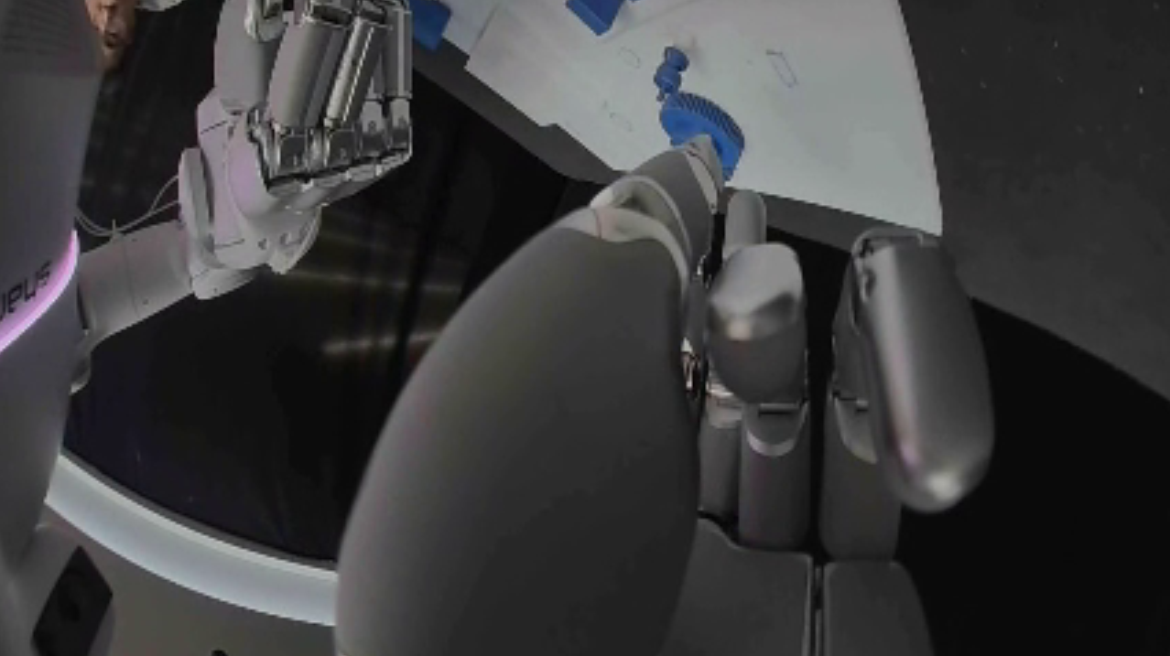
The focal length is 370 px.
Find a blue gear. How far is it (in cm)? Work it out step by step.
Pixel: (682, 116)
Opposite edges: (662, 104), (739, 151)
Apparent size = sqrt((739 - 662)^2 + (151 - 104)^2) = 90 px
Actual size ≈ 5.6 cm
Depth = focal length * actual size / apparent size = 370 * 5.6 / 90 = 23.0 cm
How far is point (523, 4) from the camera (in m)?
0.218
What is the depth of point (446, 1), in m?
0.261
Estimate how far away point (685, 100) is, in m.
0.218
